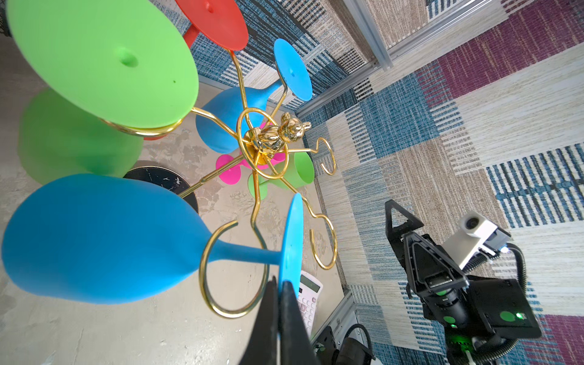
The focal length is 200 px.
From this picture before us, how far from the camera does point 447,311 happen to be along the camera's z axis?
0.34 meters

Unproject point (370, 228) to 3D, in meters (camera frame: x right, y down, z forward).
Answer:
(0.341, 0.184, 0.767)

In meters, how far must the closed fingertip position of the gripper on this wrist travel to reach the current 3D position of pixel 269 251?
0.02

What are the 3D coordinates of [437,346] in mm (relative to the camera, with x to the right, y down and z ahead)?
(500, 503, 647)

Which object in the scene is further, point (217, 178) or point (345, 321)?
point (345, 321)

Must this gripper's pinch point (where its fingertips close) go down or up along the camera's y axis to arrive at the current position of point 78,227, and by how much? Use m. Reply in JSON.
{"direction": "up", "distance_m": 0.025}

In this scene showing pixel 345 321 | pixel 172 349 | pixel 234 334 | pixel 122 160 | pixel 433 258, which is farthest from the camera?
pixel 345 321

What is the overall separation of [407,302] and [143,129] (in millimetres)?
887

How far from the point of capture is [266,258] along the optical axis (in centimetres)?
10.4

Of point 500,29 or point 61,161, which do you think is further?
point 500,29

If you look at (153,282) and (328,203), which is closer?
(153,282)

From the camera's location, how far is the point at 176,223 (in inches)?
5.07

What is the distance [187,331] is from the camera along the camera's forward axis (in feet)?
1.17

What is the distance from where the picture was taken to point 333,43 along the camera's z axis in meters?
0.61

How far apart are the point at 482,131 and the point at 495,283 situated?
437 millimetres

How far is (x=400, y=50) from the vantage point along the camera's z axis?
67.3 cm

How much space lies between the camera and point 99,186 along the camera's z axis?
0.13 metres

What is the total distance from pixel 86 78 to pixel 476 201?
814 mm

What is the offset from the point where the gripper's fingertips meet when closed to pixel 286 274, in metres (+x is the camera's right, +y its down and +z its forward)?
(0.004, -0.008, 0.002)

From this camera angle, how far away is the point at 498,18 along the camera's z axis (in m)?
0.55

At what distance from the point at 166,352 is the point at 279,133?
1.256ft

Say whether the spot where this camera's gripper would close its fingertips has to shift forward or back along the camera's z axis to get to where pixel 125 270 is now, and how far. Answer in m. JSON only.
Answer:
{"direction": "forward", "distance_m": 0.018}

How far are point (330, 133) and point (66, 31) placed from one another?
842mm

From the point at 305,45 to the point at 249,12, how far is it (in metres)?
0.20

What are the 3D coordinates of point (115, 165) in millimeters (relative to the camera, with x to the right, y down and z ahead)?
(-129, -8, 160)

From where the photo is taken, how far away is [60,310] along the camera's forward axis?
10.24 inches

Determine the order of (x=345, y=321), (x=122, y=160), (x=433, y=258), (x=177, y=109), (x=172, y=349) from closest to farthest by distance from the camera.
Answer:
(x=177, y=109) → (x=122, y=160) → (x=433, y=258) → (x=172, y=349) → (x=345, y=321)
